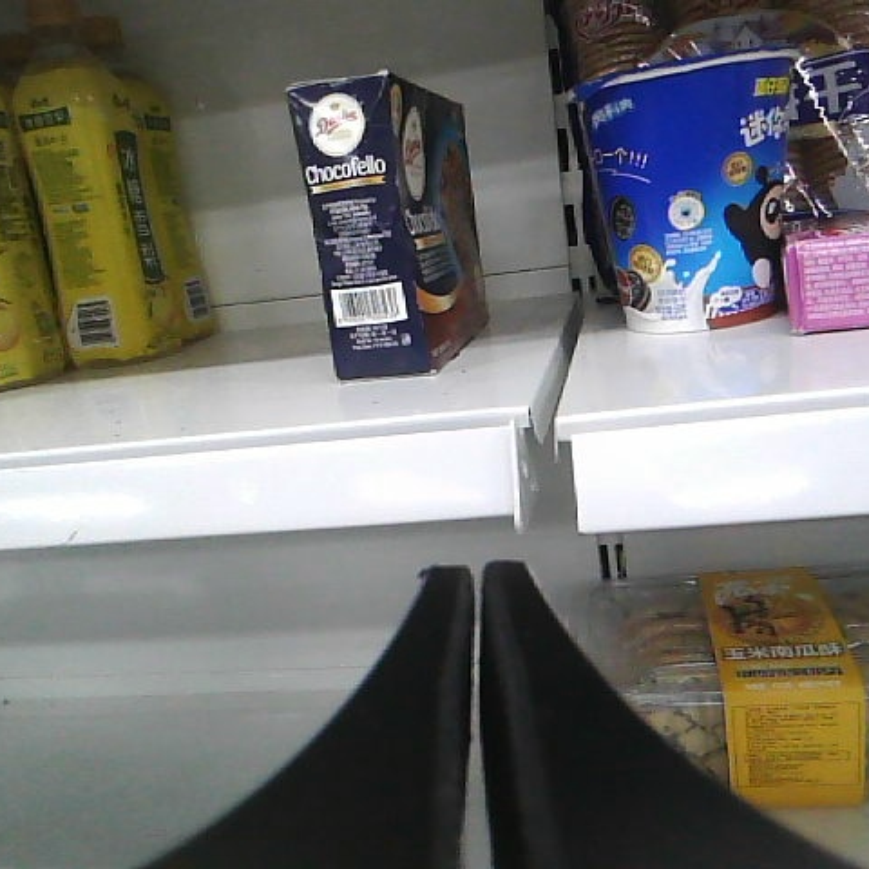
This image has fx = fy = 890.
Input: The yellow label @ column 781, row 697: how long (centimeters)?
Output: Around 14.9 centimeters, longest side.
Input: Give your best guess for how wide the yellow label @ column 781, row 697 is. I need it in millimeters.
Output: That'd be about 74 millimeters.
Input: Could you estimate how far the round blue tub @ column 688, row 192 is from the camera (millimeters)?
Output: Roughly 362 millimeters from the viewpoint.
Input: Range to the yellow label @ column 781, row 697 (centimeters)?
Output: It's roughly 48.4 centimeters from the lens.
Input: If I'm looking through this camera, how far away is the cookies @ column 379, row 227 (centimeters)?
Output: 35.1 centimeters or so.
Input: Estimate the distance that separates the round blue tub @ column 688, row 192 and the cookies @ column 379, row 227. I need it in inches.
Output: ~5.0 inches
